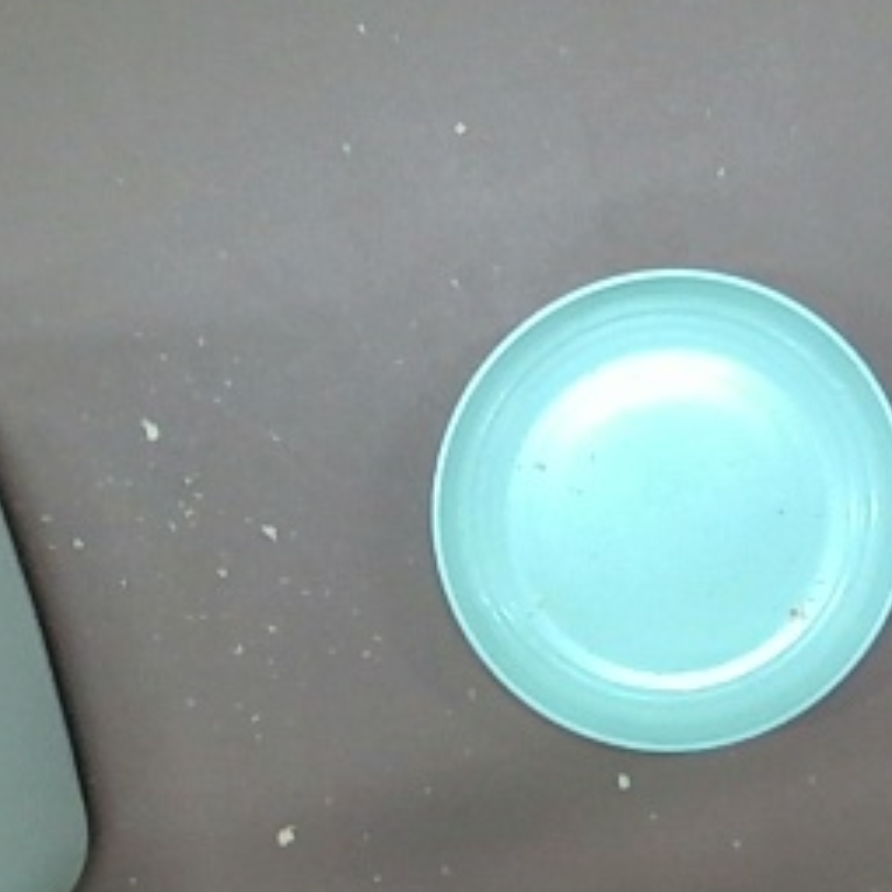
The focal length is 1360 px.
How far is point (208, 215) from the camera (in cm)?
56.2
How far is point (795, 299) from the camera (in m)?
0.57
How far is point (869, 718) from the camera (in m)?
0.60
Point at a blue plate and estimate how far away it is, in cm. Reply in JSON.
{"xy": [673, 470], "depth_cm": 57.3}
